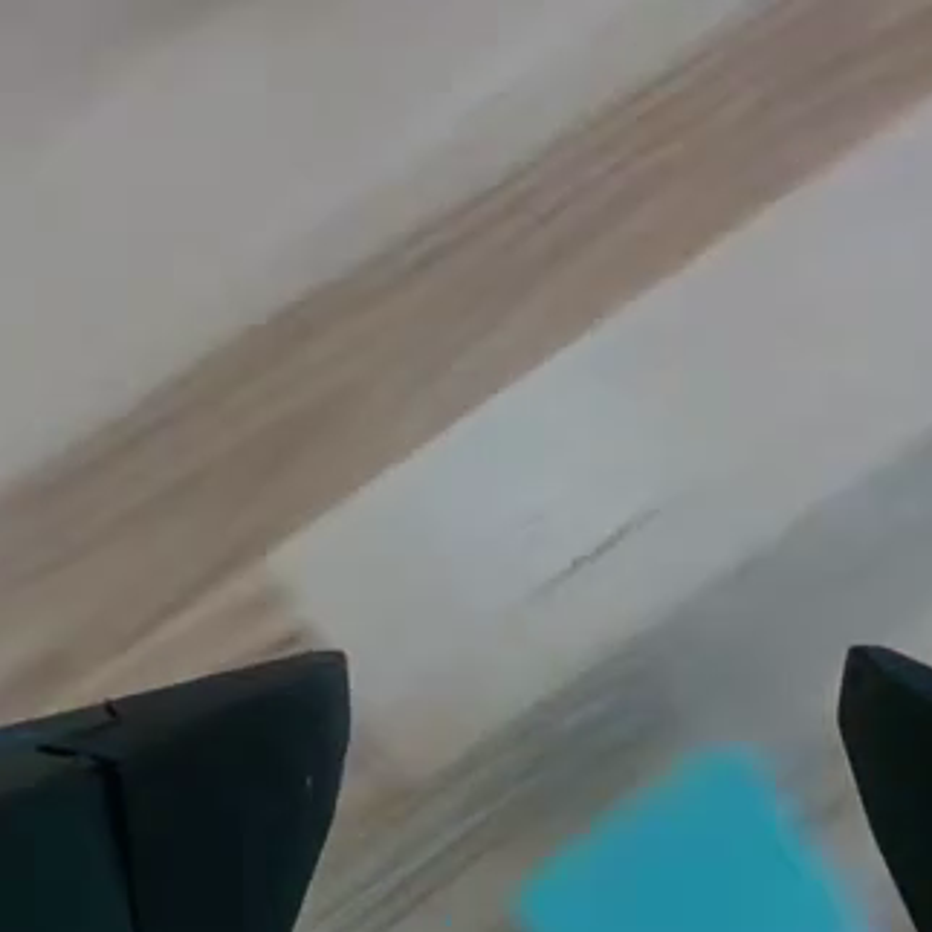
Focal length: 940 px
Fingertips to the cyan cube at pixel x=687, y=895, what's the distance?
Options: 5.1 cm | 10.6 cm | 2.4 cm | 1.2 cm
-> 5.1 cm
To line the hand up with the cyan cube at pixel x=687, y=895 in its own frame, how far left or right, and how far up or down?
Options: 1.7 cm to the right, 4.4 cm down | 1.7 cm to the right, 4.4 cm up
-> 1.7 cm to the right, 4.4 cm down
